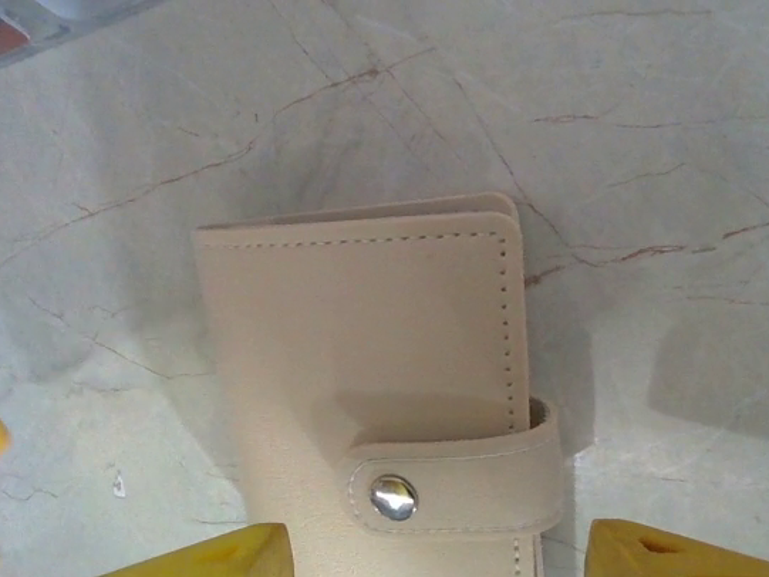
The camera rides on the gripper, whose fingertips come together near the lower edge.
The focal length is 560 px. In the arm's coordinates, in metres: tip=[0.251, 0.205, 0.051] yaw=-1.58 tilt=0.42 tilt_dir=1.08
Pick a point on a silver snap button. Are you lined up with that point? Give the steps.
Silver snap button: pixel (393, 496)
Spot straight below the gripper: (463, 510)
Gap right in the picture: about -0.014 m
Gap up in the picture: about 0.002 m
Picture right, in the arm's axes = (cos(yaw), sin(yaw)) = (cos(-1.58), sin(-1.58)) = (-0.009, -1.000)
Picture up, in the arm's axes = (-sin(yaw), cos(yaw)) = (1.000, -0.009)
Move = gap right * picture right + gap up * picture up = -0.014 * (-0.009, -1.000) + 0.002 * (1.000, -0.009) = (0.002, 0.014) m
Target = tip + move = (0.251, 0.205) + (0.002, 0.014) = (0.253, 0.219) m
Length of the move = sqrt(0.002^2 + 0.014^2) = 0.014 m
Lined up (within 0.02 m)? 0.014 < 0.02, so yes
